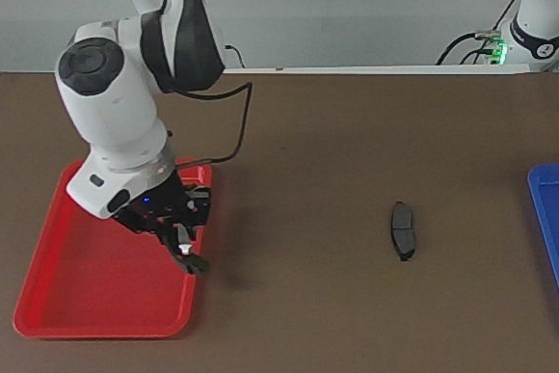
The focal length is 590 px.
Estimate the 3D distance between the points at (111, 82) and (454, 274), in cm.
61.2
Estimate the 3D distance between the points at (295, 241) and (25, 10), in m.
1.387
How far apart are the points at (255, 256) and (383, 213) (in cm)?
23.3
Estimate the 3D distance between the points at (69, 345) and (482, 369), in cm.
62.3
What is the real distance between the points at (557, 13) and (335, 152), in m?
0.557
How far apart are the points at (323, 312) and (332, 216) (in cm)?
18.1
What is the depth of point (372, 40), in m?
1.992
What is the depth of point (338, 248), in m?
1.001
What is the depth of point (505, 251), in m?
1.007
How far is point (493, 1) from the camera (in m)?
1.871
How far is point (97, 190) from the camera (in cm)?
69.3
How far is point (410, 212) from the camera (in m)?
1.038
